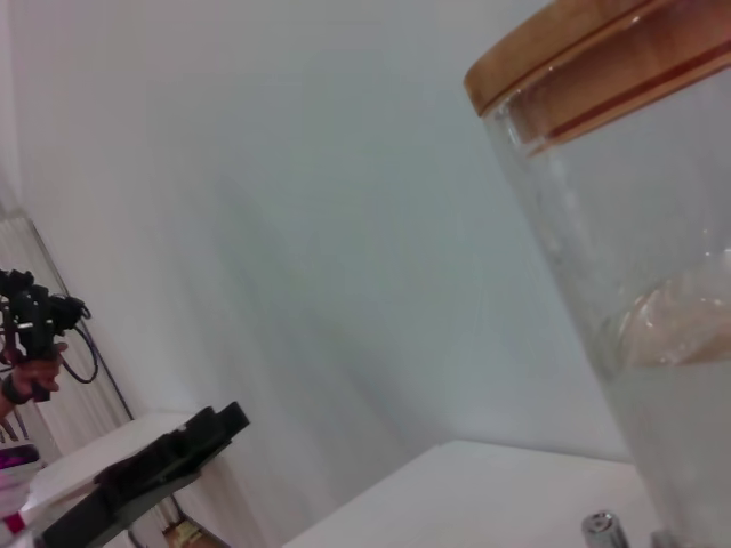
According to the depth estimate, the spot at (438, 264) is 71 centimeters from the camera.
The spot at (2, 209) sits 311 centimeters from the camera.
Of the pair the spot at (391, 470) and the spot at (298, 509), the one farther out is the spot at (298, 509).
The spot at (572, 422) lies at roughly 64 centimeters from the camera.
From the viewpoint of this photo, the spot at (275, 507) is 158 centimeters away.
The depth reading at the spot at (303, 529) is 146 centimeters.
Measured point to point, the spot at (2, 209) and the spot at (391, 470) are 276 centimeters apart.
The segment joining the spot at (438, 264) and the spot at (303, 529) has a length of 96 centimeters.
